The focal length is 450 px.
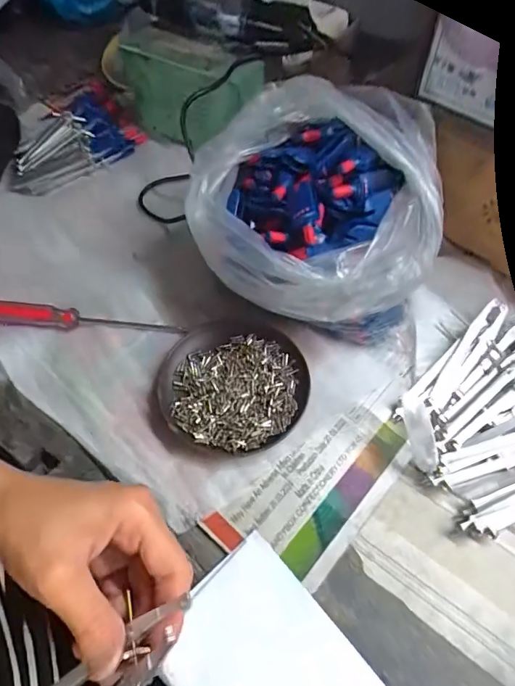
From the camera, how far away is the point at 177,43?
487 mm

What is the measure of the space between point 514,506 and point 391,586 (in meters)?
0.102

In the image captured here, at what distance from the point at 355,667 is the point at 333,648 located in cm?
1.5

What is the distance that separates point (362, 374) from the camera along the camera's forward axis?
0.373 meters

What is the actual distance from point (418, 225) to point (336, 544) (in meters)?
0.236

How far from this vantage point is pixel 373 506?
31.9cm

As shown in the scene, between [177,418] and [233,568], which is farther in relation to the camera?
[177,418]

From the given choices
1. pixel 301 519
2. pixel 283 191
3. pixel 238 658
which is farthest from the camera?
pixel 283 191

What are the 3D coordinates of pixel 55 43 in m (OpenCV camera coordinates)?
(-0.324, -0.480, 0.715)

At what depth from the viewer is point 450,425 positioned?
0.338 m

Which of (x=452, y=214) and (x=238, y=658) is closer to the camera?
(x=238, y=658)

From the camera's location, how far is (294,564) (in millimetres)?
301

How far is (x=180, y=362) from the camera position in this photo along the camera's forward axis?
37.3 cm

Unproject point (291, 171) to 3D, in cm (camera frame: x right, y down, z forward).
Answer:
(2.7, -13.6, 35.4)

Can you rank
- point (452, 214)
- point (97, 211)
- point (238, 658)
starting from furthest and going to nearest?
point (97, 211), point (452, 214), point (238, 658)

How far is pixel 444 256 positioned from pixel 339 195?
0.138m

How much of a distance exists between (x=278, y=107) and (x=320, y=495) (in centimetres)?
30.6

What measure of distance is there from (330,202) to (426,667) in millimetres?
316

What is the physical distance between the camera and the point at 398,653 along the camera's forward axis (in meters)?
0.273

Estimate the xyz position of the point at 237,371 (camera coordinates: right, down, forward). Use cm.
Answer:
(-1.7, 2.4, 37.0)

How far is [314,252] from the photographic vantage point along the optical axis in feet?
1.069

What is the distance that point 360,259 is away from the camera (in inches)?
12.74

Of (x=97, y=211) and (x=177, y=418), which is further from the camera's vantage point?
(x=97, y=211)
